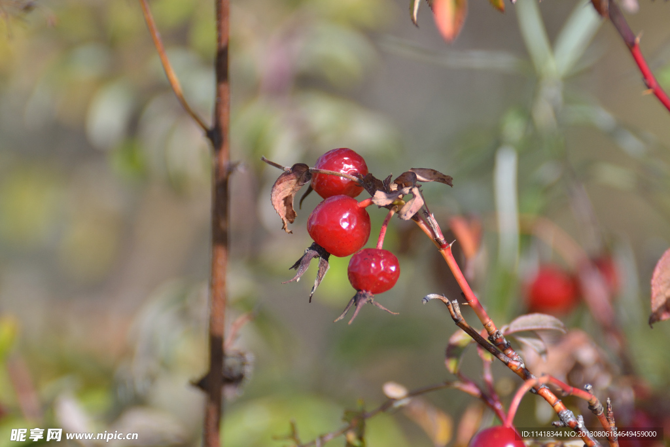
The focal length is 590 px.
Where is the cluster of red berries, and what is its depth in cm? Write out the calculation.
Position in the image: (350, 225)
Edges: (326, 152), (378, 305)
Apparent span = sqrt((378 - 326)^2 + (305 - 152)^2) = 162 px
Real span: about 3.1 cm
Distance = focal length * real span / apparent span = 590 * 3.1 / 162 = 11.3 cm
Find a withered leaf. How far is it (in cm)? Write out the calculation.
Position in the image: (288, 192)
Edges: (281, 228), (298, 163)
Apparent span = sqrt((298 - 281)^2 + (228 - 163)^2) = 67 px
Real span: about 1.3 cm
Distance = focal length * real span / apparent span = 590 * 1.3 / 67 = 11.4 cm
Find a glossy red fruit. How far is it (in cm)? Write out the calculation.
Position in the image: (339, 225)
Edges: (311, 213), (367, 238)
Apparent span = sqrt((367 - 311)^2 + (238 - 213)^2) = 61 px
Real span: about 1.2 cm
Distance = focal length * real span / apparent span = 590 * 1.2 / 61 = 11.6 cm
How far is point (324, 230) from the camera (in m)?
0.113
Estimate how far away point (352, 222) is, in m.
0.113
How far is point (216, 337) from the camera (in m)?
0.141
